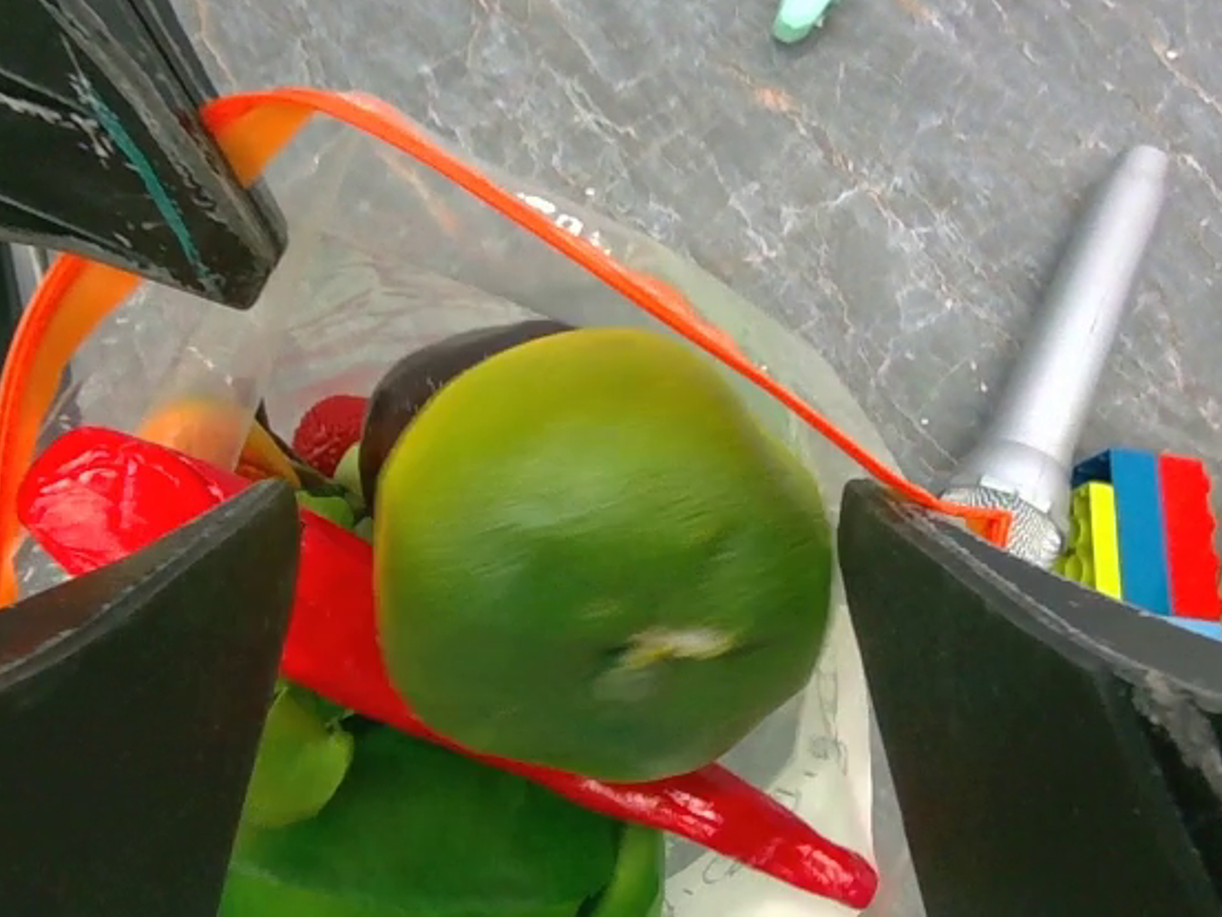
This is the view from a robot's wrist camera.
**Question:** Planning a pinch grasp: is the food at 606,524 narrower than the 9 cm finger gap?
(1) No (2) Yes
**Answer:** 2

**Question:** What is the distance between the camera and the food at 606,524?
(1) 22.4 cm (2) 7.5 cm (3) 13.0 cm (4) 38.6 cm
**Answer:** 3

